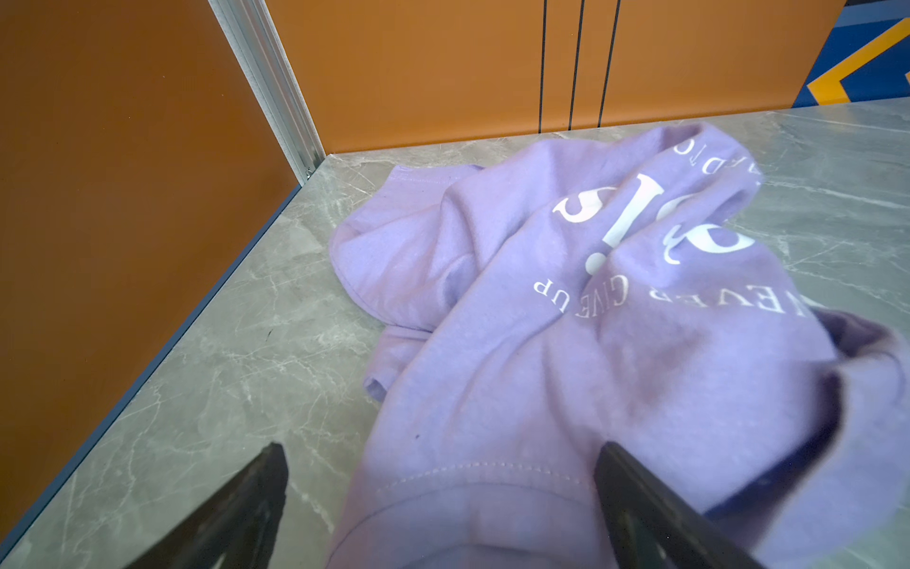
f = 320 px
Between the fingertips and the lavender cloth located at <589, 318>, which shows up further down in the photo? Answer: In the photo, the fingertips appear further down.
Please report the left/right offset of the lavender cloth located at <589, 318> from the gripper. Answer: Looks like 0.060 metres to the right.
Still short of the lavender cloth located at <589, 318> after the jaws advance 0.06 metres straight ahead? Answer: no
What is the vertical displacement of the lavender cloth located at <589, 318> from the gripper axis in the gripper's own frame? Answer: 0.016 metres up relative to the gripper axis.
